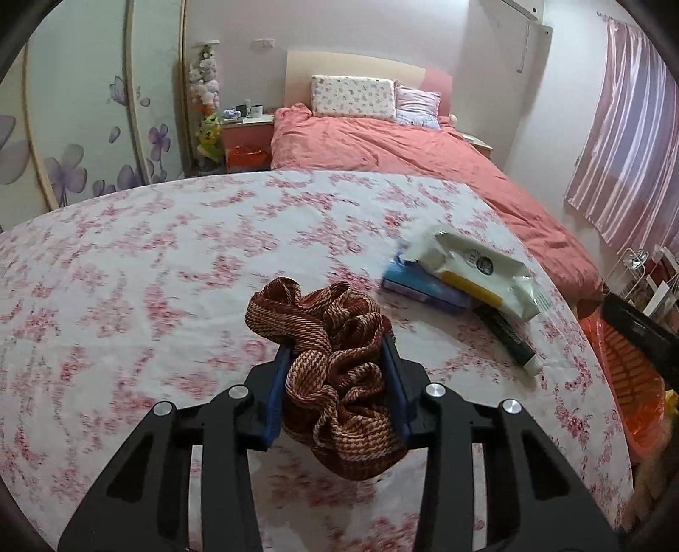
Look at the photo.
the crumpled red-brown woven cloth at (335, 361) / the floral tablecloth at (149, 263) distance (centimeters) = 21
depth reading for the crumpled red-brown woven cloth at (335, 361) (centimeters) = 10
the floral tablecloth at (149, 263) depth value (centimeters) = 20
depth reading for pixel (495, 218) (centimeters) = 33
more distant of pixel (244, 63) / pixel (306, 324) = pixel (244, 63)
